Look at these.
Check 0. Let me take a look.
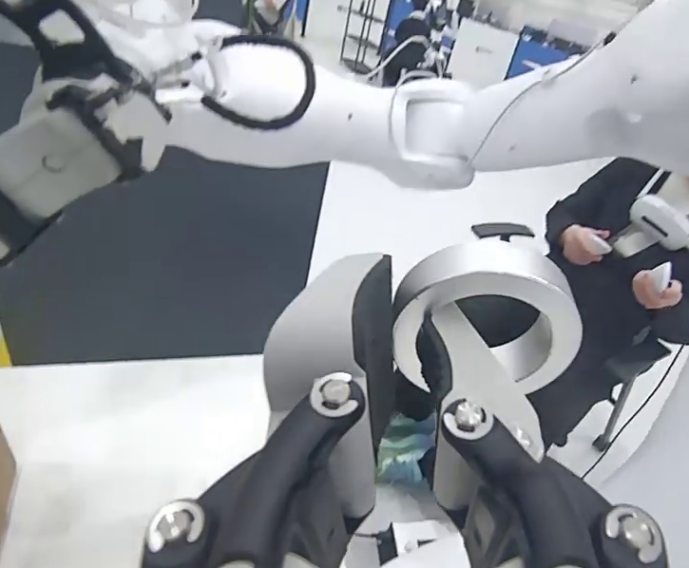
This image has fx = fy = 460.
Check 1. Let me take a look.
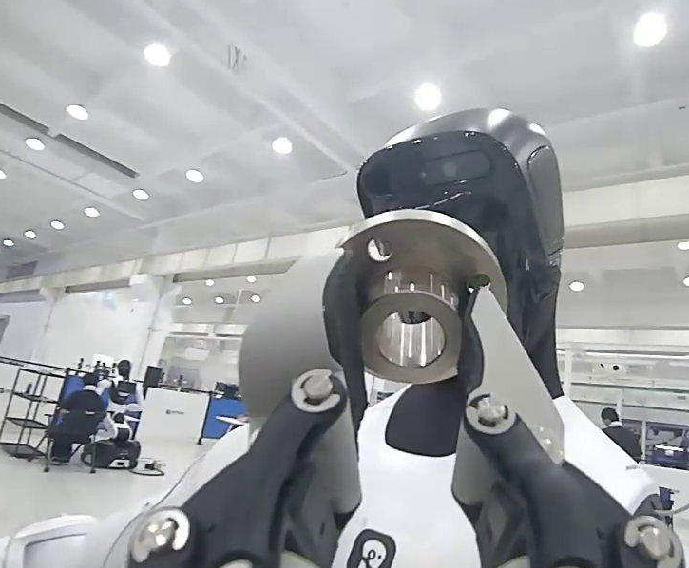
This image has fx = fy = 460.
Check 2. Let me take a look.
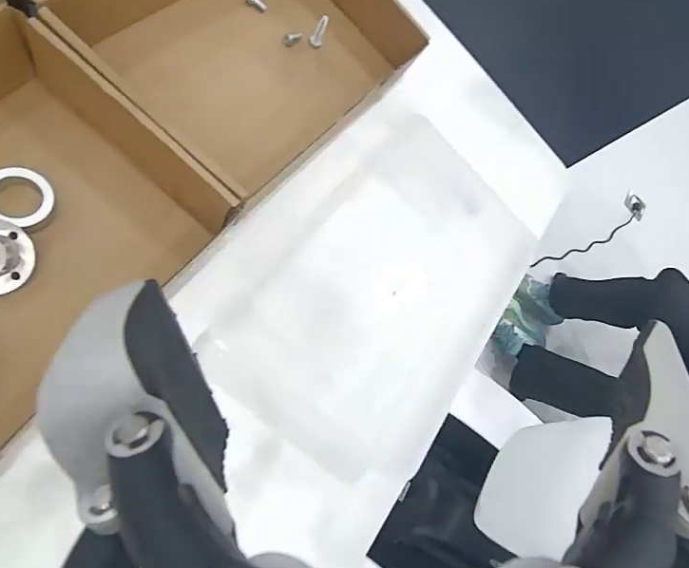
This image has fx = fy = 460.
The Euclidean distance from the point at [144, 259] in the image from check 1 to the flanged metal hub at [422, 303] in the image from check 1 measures 875 cm.
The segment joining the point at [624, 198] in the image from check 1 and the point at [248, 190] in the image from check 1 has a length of 553 cm.
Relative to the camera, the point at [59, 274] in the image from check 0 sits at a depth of 115 cm.
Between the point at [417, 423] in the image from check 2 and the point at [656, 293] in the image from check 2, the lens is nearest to the point at [417, 423] in the image from check 2.
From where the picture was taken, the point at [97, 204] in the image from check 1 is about 786 cm away.
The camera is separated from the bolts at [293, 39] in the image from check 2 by 52 cm.
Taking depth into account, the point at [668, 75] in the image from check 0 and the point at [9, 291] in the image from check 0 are 134 cm apart.
